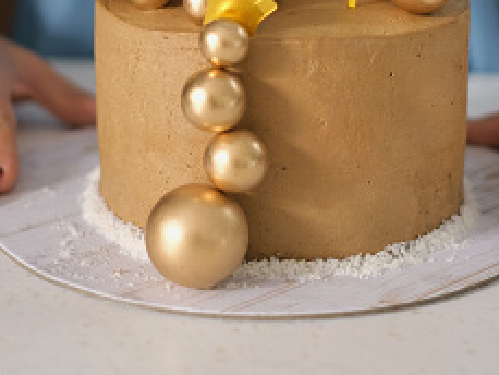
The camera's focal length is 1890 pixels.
(1) how far the birthday cake seen at column 280, row 31 from the large gold ball seen at column 197, row 236
Solution: 93 mm
(2) How far away does the point at column 83, row 251 sit from the point where this was shot?
Solution: 815 mm
(3) Distance of the white cake plate from the lens?
Solution: 786 mm
(4) Find the depth of the birthday cake seen at column 280, row 31.
Solution: 792 mm
(5) Estimate how far from the lens the large gold ball seen at column 197, row 236 is.
Solution: 767 mm
(6) camera to the point at column 175, row 230 distance pls
Solution: 770 mm
(7) Estimate depth: the point at column 299, row 173.
Solution: 802 mm
